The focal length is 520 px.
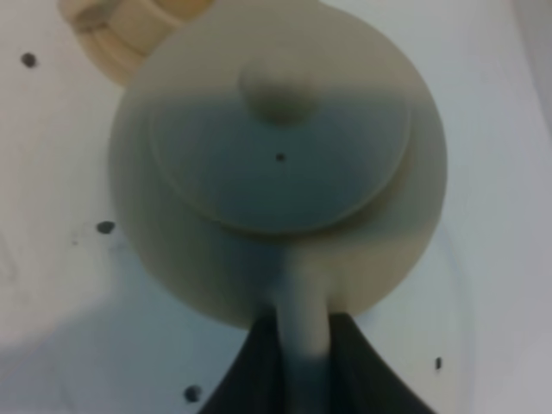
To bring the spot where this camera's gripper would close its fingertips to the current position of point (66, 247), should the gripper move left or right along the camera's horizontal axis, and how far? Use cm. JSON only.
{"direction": "left", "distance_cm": 9.0}

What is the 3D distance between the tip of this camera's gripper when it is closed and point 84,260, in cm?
13.2

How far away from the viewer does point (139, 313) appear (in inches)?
9.18

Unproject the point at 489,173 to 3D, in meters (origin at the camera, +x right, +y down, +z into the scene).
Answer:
(0.156, -0.026, 0.391)

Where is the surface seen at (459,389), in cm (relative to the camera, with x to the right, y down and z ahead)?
(12.2, 12.2, 35.8)

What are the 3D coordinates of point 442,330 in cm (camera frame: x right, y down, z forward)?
(10.9, 8.1, 35.1)

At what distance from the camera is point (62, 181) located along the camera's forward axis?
0.218 meters

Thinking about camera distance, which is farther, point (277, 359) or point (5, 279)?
point (5, 279)

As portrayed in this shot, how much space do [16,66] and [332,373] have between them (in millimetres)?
183

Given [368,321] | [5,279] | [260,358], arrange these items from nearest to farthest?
[260,358], [5,279], [368,321]

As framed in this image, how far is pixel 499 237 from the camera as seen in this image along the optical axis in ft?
1.289

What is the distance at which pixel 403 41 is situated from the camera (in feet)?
1.139

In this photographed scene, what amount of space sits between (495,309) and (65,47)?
327mm

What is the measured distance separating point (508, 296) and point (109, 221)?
30.1 centimetres

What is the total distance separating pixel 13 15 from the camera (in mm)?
214

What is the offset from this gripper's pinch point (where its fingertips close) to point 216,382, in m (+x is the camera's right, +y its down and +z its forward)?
(-0.032, 0.053, 0.130)

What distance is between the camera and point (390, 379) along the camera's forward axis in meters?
0.089

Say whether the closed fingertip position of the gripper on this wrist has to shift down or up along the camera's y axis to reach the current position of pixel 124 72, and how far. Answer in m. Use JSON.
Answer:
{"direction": "up", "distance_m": 0.089}

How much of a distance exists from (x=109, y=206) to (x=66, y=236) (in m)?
0.022

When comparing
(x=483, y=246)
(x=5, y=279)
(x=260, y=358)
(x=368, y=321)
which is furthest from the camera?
(x=483, y=246)

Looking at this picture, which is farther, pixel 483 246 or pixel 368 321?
pixel 483 246

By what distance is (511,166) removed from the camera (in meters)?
0.408

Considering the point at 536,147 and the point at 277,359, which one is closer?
the point at 277,359

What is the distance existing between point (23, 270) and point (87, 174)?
0.046 m

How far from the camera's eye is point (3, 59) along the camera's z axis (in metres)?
0.210

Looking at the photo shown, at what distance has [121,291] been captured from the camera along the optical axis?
0.752ft

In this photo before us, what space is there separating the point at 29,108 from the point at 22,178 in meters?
0.028
